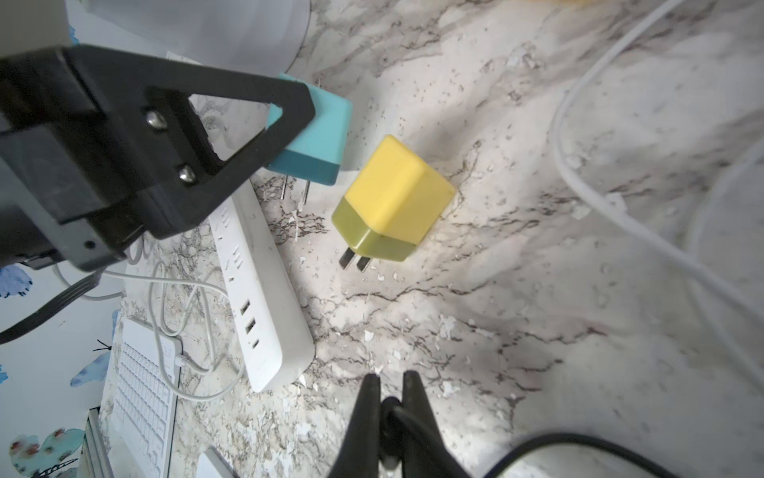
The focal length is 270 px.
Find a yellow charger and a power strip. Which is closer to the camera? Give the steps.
Yellow charger: pixel (399, 194), depth ≈ 10.4 cm
Power strip: pixel (271, 327), depth ≈ 16.6 cm
Compare the depths: 10.4 < 16.6
Answer: yellow charger
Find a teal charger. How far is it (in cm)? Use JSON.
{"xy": [308, 160], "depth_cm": 13.5}
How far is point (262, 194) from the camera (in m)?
0.24
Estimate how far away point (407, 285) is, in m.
0.14
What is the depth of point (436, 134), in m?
0.14
